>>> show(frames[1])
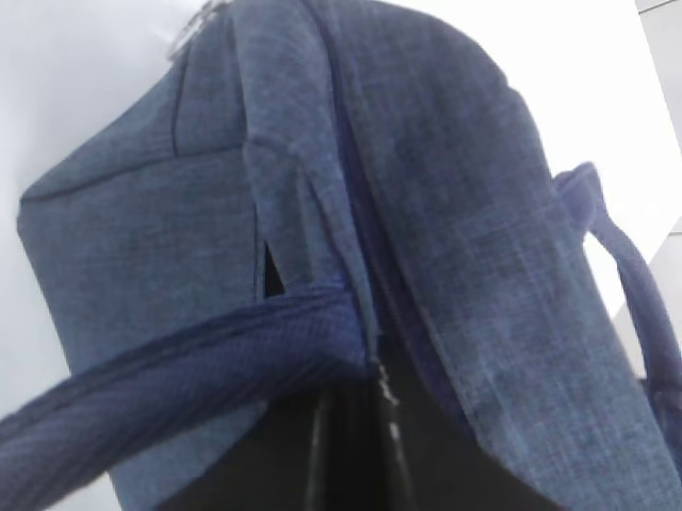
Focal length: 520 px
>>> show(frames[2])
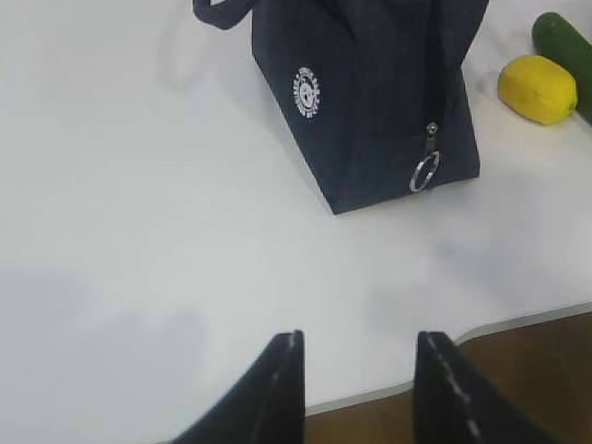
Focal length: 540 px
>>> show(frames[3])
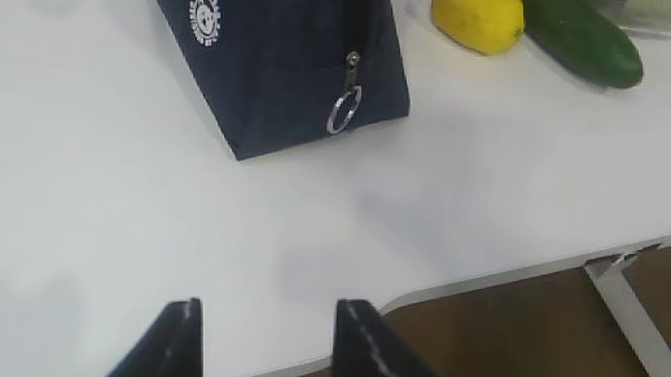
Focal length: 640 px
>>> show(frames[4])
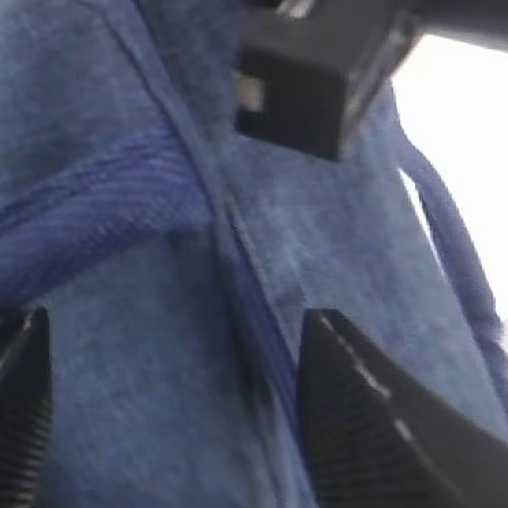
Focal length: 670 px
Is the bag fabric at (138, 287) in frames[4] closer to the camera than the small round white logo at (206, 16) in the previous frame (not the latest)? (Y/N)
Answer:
Y
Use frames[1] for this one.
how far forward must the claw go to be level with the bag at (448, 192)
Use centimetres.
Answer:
1.8 cm
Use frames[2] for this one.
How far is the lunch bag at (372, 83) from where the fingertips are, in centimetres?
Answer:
22.5 cm
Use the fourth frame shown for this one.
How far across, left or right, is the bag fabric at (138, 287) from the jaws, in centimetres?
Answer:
0.7 cm left
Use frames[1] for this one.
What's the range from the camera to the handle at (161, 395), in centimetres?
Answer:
8.7 cm
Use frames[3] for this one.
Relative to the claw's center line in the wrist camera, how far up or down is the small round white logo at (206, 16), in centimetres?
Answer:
2.8 cm up
